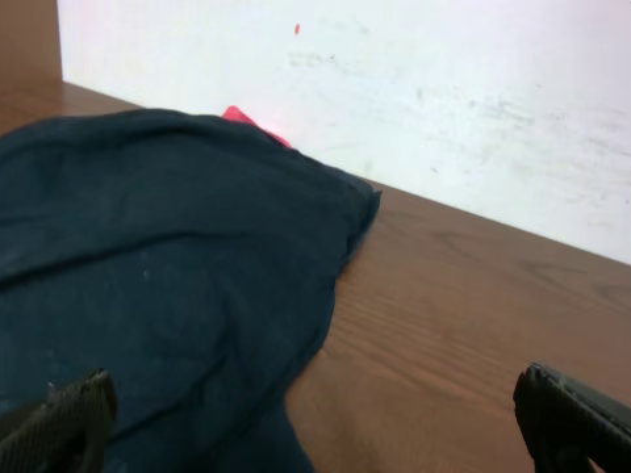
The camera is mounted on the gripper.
<question>quick check: the navy garment at [128, 243] left or right of the tool tip</question>
<answer>left</answer>
<question>What's the distance from my viewpoint to the navy garment at [128, 243]? Measure in inches.</question>
<answer>10.1 in</answer>
